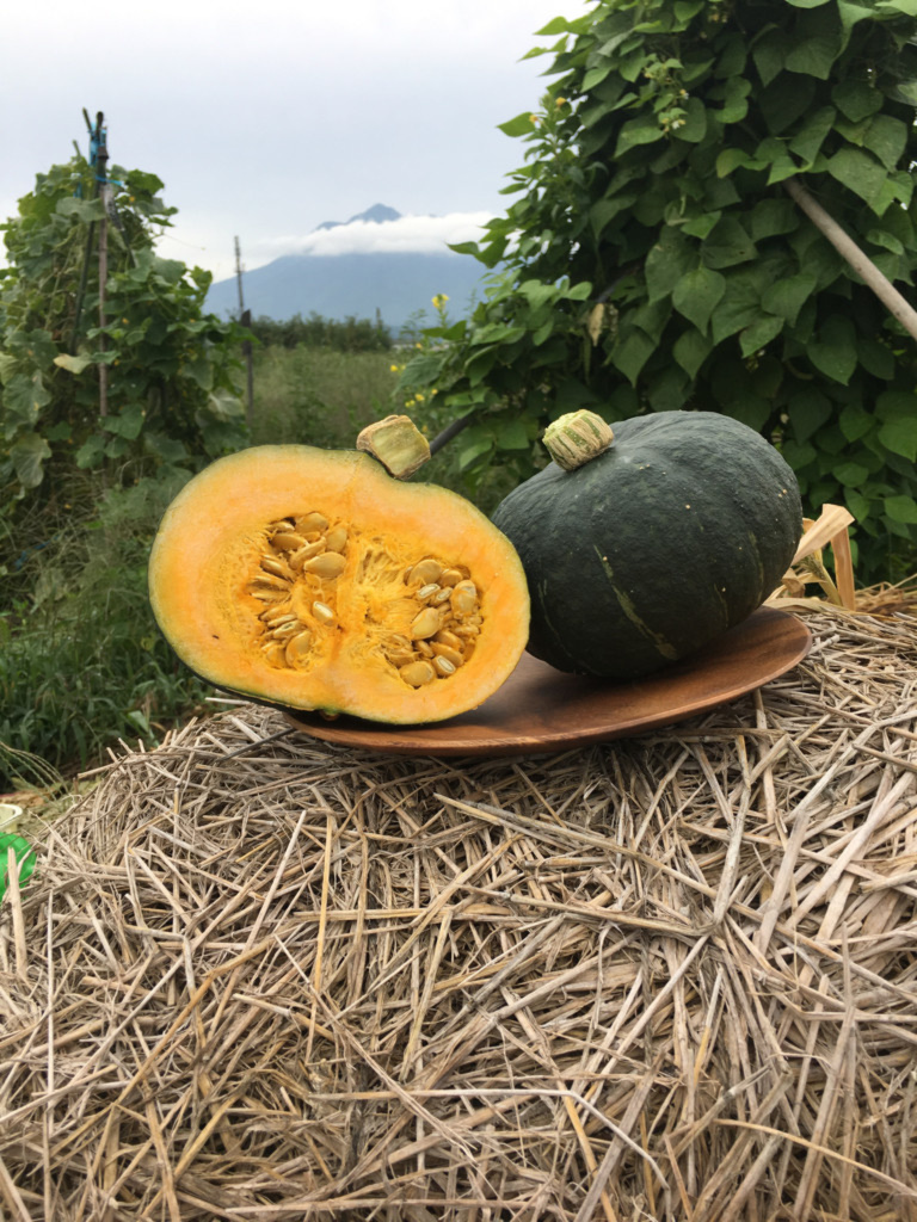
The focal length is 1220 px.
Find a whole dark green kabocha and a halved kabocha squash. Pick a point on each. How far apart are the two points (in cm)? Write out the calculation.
Whole dark green kabocha: at (650, 537), depth ≈ 60.8 cm
Halved kabocha squash: at (337, 587), depth ≈ 60.8 cm
Gap across the image ≈ 15.8 cm
Depth gap = 60.8 - 60.8 = 0.0 cm
Straight-line distance = √(gap across the image² + depth gap²) = √(15.8² + 0.0²) = 15.8 cm
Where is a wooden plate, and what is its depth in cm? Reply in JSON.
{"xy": [588, 699], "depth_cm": 63.5}
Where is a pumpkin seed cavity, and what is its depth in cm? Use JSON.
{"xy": [398, 619], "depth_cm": 60.6}
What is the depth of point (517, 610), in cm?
60.4
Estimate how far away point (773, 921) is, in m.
0.505
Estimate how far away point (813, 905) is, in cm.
51.4
